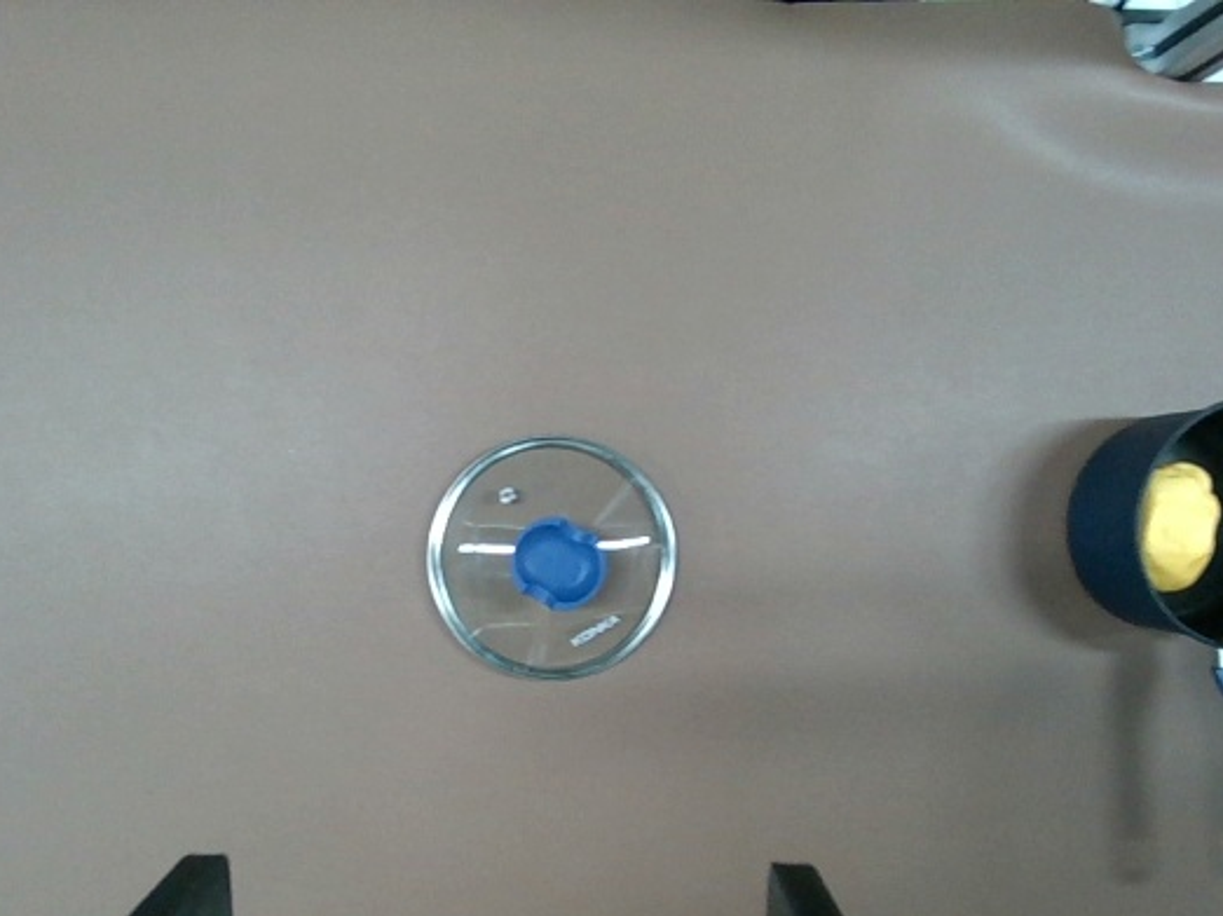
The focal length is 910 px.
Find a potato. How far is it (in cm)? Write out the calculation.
Pixel: (1181, 523)
Endpoints: (1179, 462), (1179, 591)
Size in the image = 591 - 462 = 129 px
True size ≈ 9.4 cm
Depth = focal length × true size / size in the image = 910 × 9.4 / 129 = 66.3 cm
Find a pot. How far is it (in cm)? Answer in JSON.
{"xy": [1118, 547], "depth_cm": 61.9}
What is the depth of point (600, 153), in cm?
63.0
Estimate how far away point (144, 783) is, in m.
0.63
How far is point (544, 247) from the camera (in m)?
0.63
